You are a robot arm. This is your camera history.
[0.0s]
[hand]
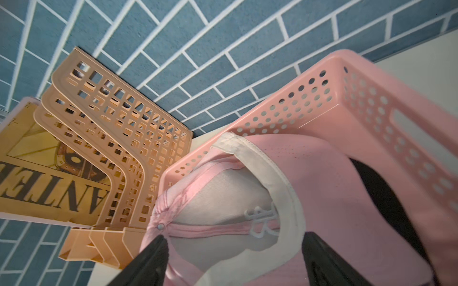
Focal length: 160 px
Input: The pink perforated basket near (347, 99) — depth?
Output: Around 9.2 inches
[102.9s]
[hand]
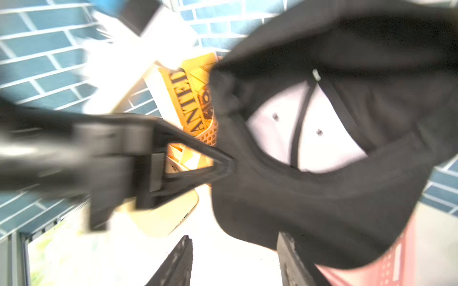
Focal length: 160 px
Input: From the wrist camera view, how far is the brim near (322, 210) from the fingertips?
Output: Around 4.6 inches
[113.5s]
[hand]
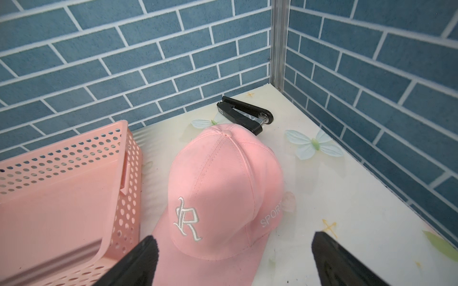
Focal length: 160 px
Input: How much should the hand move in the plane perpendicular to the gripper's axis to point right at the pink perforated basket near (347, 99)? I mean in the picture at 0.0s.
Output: Right by 6.6 inches and up by 1.7 inches
